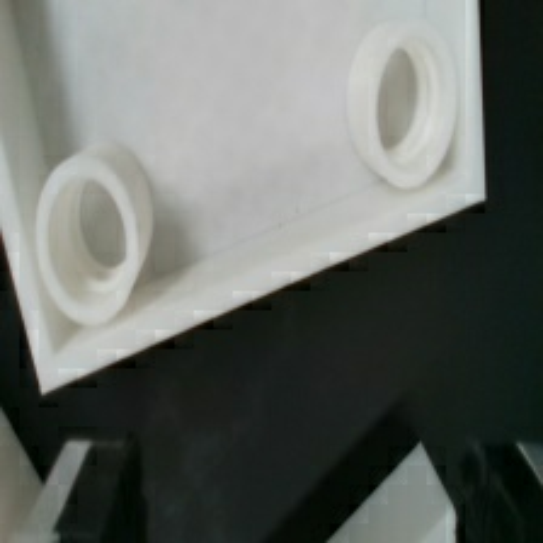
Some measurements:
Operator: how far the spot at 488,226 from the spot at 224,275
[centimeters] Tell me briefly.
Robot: Around 12.2 cm, point to point.
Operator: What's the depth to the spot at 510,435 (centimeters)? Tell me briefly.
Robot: 19.5 cm or so.
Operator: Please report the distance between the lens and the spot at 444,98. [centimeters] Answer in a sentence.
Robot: That's 13.5 cm.
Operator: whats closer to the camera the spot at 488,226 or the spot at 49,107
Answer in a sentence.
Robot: Pretty sure it's the spot at 49,107.
